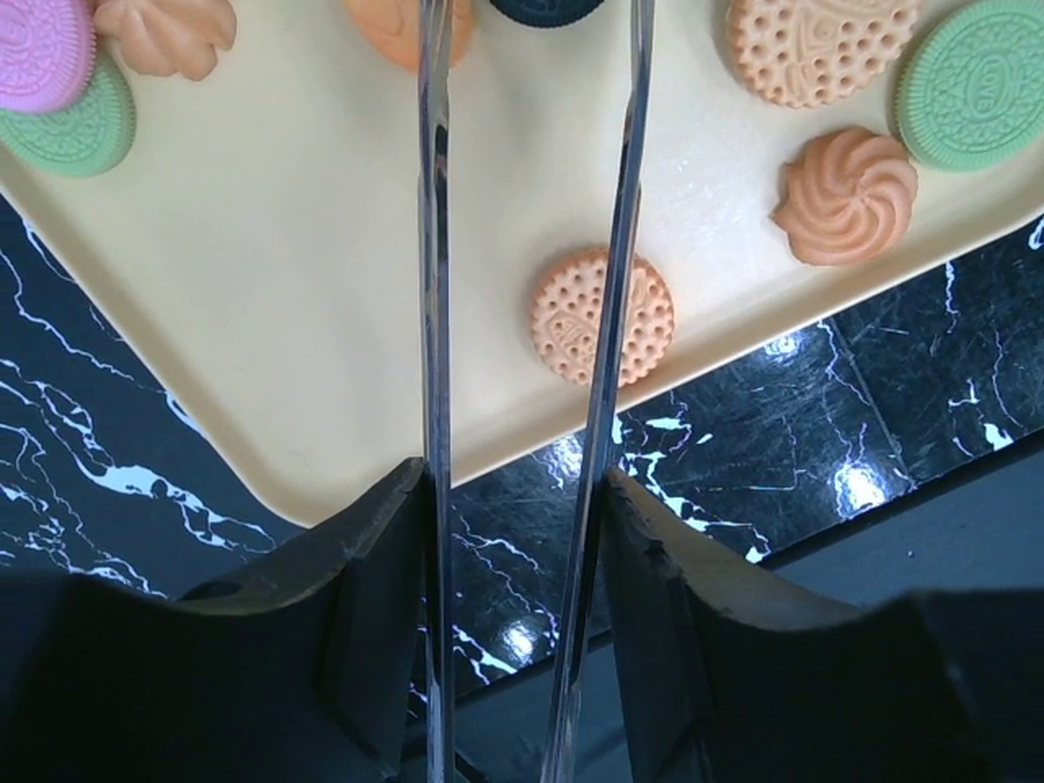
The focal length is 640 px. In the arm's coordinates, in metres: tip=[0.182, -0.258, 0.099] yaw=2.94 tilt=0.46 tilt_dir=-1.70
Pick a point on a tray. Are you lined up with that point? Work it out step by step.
Tray: at (245, 248)
Spot straight below the gripper: (527, 355)
Gap right in the image: about -0.097 m
Gap up in the image: about 0.036 m
Image right, in the arm's axes = (cos(yaw), sin(yaw)) = (cos(2.94), sin(2.94)) = (-0.980, 0.200)
Image up, in the arm's axes = (-sin(yaw), cos(yaw)) = (-0.200, -0.980)
Move = gap right * image right + gap up * image up = -0.097 * (-0.980, 0.200) + 0.036 * (-0.200, -0.980) = (0.088, -0.055) m
New position = tip + move = (0.182, -0.258) + (0.088, -0.055) = (0.270, -0.313) m
Length of the move = sqrt(0.088^2 + (-0.055)^2) = 0.104 m
Lined up (within 0.02 m)? 0.104 >= 0.02, so no
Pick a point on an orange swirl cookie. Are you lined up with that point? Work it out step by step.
Orange swirl cookie: at (845, 211)
Spot straight below the gripper: (527, 355)
Gap right in the image: about 0.095 m
Gap up in the image: about 0.054 m
Image right, in the arm's axes = (cos(yaw), sin(yaw)) = (cos(2.94), sin(2.94)) = (-0.980, 0.200)
Image up, in the arm's axes = (-sin(yaw), cos(yaw)) = (-0.200, -0.980)
Move = gap right * image right + gap up * image up = 0.095 * (-0.980, 0.200) + 0.054 * (-0.200, -0.980) = (-0.104, -0.034) m
New position = tip + move = (0.182, -0.258) + (-0.104, -0.034) = (0.078, -0.292) m
Length of the move = sqrt((-0.104)^2 + (-0.034)^2) = 0.109 m
Lined up (within 0.02 m)? 0.109 >= 0.02, so no
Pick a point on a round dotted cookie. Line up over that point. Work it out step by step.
Round dotted cookie: at (803, 53)
Spot straight below the gripper: (527, 355)
Gap right in the image: about 0.074 m
Gap up in the image: about 0.096 m
Image right, in the arm's axes = (cos(yaw), sin(yaw)) = (cos(2.94), sin(2.94)) = (-0.980, 0.200)
Image up, in the arm's axes = (-sin(yaw), cos(yaw)) = (-0.200, -0.980)
Move = gap right * image right + gap up * image up = 0.074 * (-0.980, 0.200) + 0.096 * (-0.200, -0.980) = (-0.092, -0.079) m
New position = tip + move = (0.182, -0.258) + (-0.092, -0.079) = (0.090, -0.337) m
Length of the move = sqrt((-0.092)^2 + (-0.079)^2) = 0.121 m
Lined up to begin with (within 0.02 m)? 0.121 >= 0.02, so no
